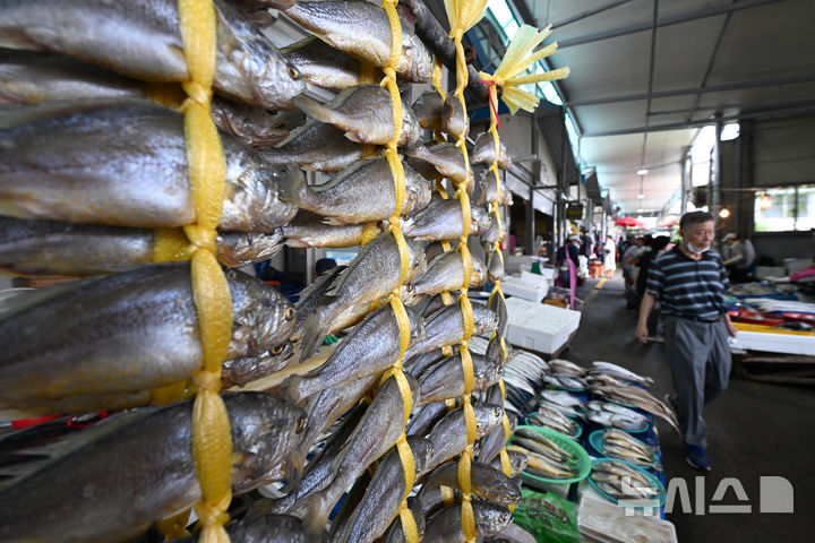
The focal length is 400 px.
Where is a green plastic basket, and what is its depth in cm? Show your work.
Pixel: (567, 447)
Opposite edges: (523, 425), (588, 475)
Apparent size = √((588 - 523)² + (475 - 425)²) = 82 px
True size ≈ 41.2 cm
Depth = focal length × true size / apparent size = 400 × 41.2 / 82 = 201.0 cm
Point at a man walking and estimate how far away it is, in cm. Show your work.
Pixel: (693, 325)
Opposite edges: (686, 214), (700, 467)
Apparent size = √((700 - 686)² + (467 - 214)²) = 253 px
True size ≈ 158.9 cm
Depth = focal length × true size / apparent size = 400 × 158.9 / 253 = 251.2 cm
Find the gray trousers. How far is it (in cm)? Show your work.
Pixel: (696, 370)
Opposite edges: (695, 321), (696, 444)
Apparent size = √((696 - 695)² + (444 - 321)²) = 123 px
True size ≈ 76.9 cm
Depth = focal length × true size / apparent size = 400 × 76.9 / 123 = 250.1 cm
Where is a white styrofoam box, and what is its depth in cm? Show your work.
Pixel: (539, 325)
Opposite edges: (509, 319), (574, 330)
Apparent size = √((574 - 509)² + (330 - 319)²) = 66 px
True size ≈ 51.2 cm
Depth = focal length × true size / apparent size = 400 × 51.2 / 66 = 310.3 cm
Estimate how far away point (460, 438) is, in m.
1.201
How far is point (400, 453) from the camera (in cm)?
103.5
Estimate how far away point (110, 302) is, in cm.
72.5
